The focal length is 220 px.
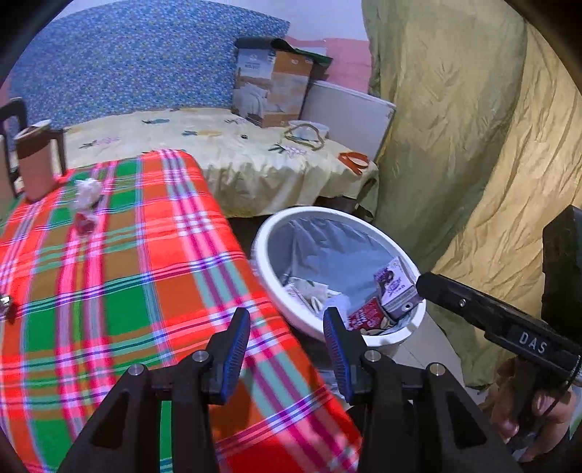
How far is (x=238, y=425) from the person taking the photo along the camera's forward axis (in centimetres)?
12.0

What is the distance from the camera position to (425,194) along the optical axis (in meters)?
0.84

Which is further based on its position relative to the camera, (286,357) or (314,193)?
(314,193)

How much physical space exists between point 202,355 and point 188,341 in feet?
0.32

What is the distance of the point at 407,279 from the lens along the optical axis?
25.2cm

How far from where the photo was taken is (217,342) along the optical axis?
88 mm

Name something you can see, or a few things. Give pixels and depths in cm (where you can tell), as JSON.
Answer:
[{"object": "brown mug", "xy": [35, 163]}, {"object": "desk", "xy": [120, 276], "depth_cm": 17.4}, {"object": "crumpled wrapper", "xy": [87, 203]}, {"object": "milk carton", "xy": [394, 291], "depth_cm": 25.8}]

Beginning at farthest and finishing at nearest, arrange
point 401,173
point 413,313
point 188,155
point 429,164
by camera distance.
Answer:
1. point 401,173
2. point 429,164
3. point 188,155
4. point 413,313

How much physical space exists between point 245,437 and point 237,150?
2.525ft

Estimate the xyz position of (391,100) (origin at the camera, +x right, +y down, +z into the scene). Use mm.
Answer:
(544, -819, 884)

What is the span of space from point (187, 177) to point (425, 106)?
1016mm

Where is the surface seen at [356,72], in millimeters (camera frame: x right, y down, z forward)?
(397, -1073, 944)

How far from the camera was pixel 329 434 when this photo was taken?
0.415ft

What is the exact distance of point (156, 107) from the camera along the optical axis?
981 mm

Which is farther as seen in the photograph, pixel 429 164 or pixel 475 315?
pixel 429 164

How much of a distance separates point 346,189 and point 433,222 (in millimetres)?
436

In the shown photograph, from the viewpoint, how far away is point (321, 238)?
38.7 centimetres

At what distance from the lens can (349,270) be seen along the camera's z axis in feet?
1.27
